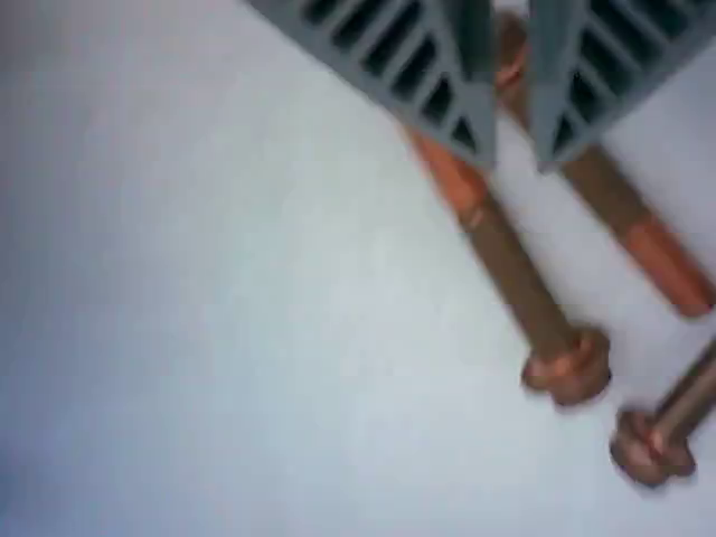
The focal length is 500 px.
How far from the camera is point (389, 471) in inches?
7.38

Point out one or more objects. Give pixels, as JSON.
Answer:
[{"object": "loose copper bolts", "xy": [526, 303]}]

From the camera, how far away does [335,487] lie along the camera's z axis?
186 mm

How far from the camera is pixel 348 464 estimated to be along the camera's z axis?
0.624ft

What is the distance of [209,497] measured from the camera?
0.617ft

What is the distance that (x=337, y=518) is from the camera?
0.180m

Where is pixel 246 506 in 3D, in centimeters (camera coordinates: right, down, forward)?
(-4.0, 8.7, 18.5)

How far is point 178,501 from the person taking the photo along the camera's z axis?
18.8 cm

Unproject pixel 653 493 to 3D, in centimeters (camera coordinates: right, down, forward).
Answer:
(10.3, 7.8, 17.5)

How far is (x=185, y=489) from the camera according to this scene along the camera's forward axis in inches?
7.49

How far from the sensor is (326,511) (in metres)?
0.182
